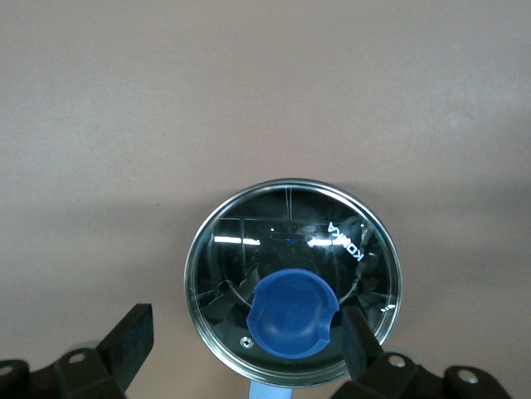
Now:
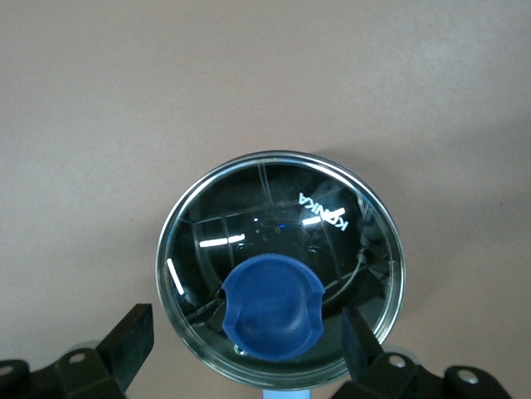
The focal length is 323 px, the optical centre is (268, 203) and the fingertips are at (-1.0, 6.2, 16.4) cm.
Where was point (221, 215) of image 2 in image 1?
[241, 217]
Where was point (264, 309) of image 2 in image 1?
[282, 314]
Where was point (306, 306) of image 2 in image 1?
[319, 318]
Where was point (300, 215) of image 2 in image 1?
[314, 235]
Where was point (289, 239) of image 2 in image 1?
[304, 255]
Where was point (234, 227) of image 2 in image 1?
[250, 230]
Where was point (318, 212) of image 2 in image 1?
[339, 239]
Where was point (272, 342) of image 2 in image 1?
[284, 343]
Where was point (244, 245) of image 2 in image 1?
[258, 250]
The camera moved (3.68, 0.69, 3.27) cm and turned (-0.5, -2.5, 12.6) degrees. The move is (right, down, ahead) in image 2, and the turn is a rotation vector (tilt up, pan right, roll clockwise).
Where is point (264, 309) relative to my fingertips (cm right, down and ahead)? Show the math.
Same point in image 1: (282, 314)
Lens distortion: small
With the camera's turn undone = (282, 314) rotated by (0.5, 2.5, -12.6) degrees = (320, 304)
Parallax in x = 320 − 264 = 56 px
Pixels from centre = 320 − 268 = 52 px
Depth = (focal length × move right − pixels from centre × move ahead) / parallax = (323 × 3.68 − 52 × 3.27) / 56 = (1188.64 − 170.04) / 56 = 1018.6 / 56 = 18.2 cm
Right of the camera = (x − centre x) × depth / focal length = (264 − 268) × 18.2 / 323 = -0.2 cm
Down from the camera = (y − centre y) × depth / focal length = (309 − 203) × 18.2 / 323 = 6.0 cm
Offset = (right, down, depth) − fingertips = (-0.2, 6.0, 18.2) − (-1.0, 6.2, 16.4) = (0.8, -0.2, 1.8) cm
Between the fingers? no
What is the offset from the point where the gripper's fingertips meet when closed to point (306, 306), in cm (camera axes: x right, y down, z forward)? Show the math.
Same point in image 1: (319, 318)
Lens distortion: small
With the camera's turn undone = (319, 318) rotated by (0.5, 2.5, -12.6) degrees = (357, 300)
Parallax in x = 357 − 306 = 51 px
Pixels from centre = 357 − 268 = 89 px
Depth = (focal length × move right − pixels from centre × move ahead) / parallax = (323 × 3.68 − 89 × 3.27) / 51 = (1188.64 − 291.03) / 51 = 897.61 / 51 = 17.6 cm
Right of the camera = (x − centre x) × depth / focal length = (306 − 268) × 17.6 / 323 = 2.1 cm
Down from the camera = (y − centre y) × depth / focal length = (306 − 203) × 17.6 / 323 = 5.6 cm
Offset = (right, down, depth) − fingertips = (2.1, 5.6, 17.6) − (-1.0, 6.2, 16.4) = (3.1, -0.6, 1.2) cm
Between the fingers? maybe
